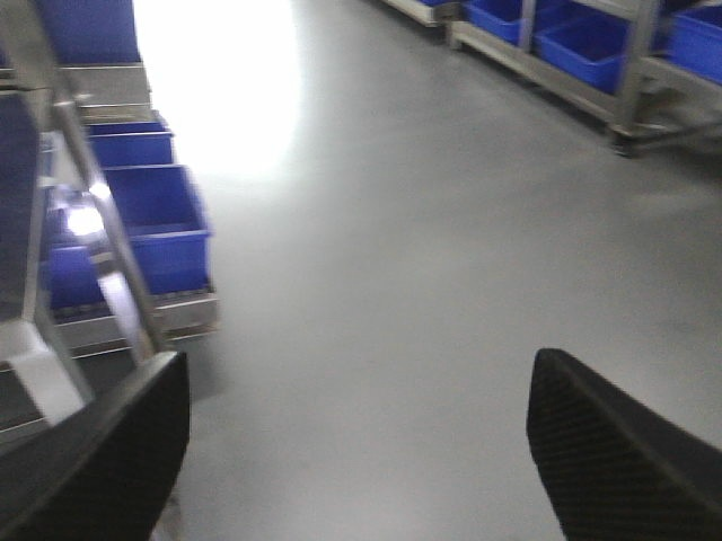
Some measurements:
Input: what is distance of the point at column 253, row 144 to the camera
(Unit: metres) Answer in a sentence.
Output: Relative to the camera, the point at column 253, row 144 sits at a depth of 2.44 m.
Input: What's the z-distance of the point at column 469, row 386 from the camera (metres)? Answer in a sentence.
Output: The point at column 469, row 386 lies at roughly 1.37 m from the camera.
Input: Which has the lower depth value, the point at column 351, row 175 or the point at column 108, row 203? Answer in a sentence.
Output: Comparing how far the point at column 351, row 175 and the point at column 108, row 203 are from the camera, the nearer is the point at column 108, row 203.
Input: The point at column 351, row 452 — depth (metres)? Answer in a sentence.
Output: The camera sees the point at column 351, row 452 at a depth of 1.25 m.
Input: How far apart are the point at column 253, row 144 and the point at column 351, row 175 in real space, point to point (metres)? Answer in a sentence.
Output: The distance from the point at column 253, row 144 to the point at column 351, row 175 is 0.52 m.
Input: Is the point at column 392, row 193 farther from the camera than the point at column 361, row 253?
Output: Yes.
